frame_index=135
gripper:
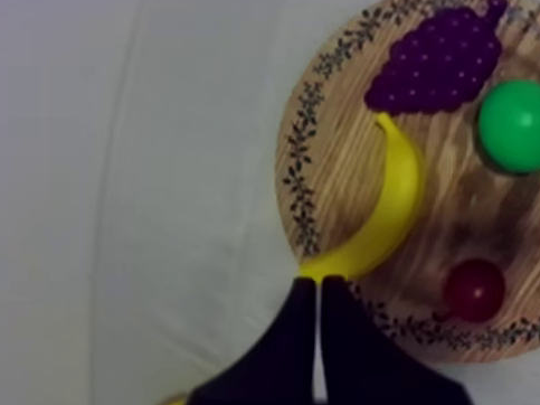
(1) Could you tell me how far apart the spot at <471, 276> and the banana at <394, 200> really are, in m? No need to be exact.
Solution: 0.08 m
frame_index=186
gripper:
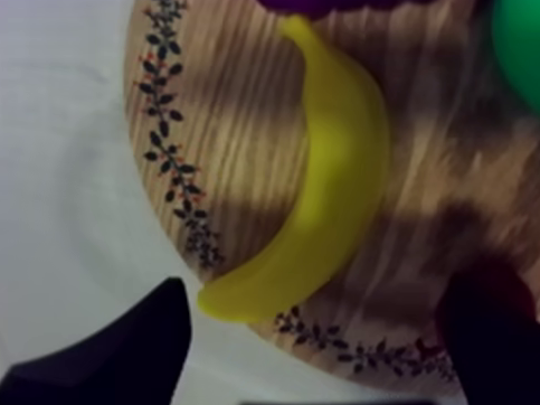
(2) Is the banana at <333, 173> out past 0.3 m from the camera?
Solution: no
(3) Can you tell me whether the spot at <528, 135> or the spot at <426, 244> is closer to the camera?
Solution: the spot at <528, 135>
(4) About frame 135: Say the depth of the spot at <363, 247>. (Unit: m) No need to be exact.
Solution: 0.34 m
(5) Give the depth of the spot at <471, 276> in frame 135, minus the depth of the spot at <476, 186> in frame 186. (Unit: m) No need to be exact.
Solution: 0.11 m
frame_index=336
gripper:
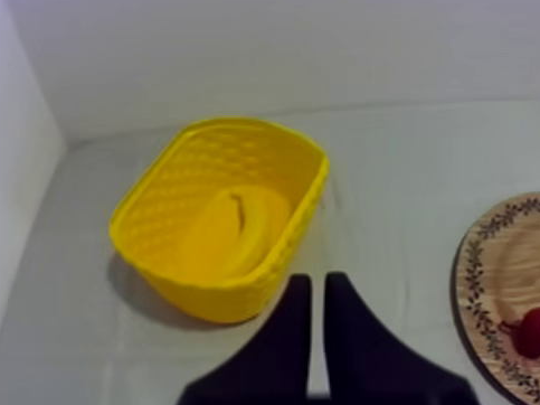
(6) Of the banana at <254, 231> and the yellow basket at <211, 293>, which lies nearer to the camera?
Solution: the yellow basket
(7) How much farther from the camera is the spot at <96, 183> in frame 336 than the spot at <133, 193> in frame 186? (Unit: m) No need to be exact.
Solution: 0.42 m
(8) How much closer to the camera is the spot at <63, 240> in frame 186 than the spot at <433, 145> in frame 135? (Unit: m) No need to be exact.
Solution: 0.06 m
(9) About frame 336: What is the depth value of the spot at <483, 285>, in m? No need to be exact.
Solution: 0.45 m
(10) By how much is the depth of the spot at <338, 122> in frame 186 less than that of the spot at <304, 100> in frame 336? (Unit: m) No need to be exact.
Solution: 0.54 m
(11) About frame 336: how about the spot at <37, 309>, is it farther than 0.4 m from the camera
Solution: yes
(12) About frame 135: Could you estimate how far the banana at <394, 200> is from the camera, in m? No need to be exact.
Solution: 0.33 m
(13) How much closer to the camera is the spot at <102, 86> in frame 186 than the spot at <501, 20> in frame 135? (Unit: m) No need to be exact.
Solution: 0.07 m
